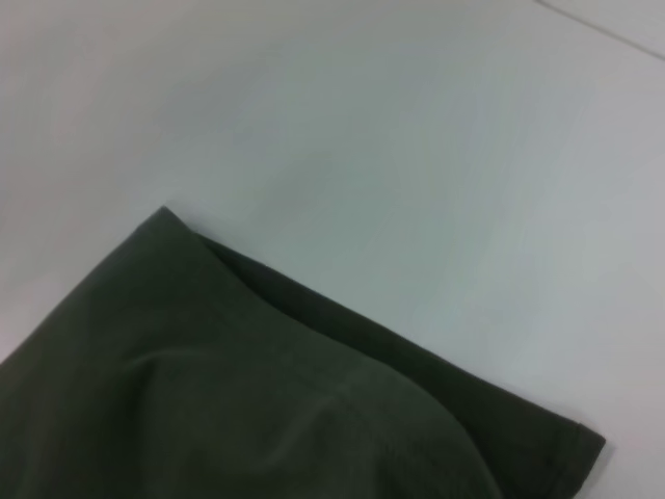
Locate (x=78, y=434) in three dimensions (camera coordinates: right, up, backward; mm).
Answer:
(-116, -81, -283)

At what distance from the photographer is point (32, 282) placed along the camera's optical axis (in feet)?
1.09

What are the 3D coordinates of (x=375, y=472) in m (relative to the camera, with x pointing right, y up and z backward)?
(0.015, -0.088, -0.251)

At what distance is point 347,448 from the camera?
0.851ft

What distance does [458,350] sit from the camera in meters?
0.30

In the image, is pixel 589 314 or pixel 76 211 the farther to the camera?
pixel 76 211

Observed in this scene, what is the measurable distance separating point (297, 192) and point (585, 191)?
0.503 feet

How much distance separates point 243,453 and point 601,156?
0.787 ft

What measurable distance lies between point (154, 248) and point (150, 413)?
0.09 meters

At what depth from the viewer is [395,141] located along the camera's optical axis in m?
0.36

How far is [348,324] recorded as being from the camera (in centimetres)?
30.3

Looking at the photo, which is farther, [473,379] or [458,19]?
[458,19]

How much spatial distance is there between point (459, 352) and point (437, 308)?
0.081 feet

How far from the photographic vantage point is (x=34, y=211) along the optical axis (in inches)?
14.10

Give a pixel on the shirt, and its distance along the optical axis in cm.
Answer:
(259, 396), 28.1 cm

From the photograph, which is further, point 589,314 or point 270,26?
point 270,26

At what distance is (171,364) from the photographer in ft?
0.96

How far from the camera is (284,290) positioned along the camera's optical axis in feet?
1.03
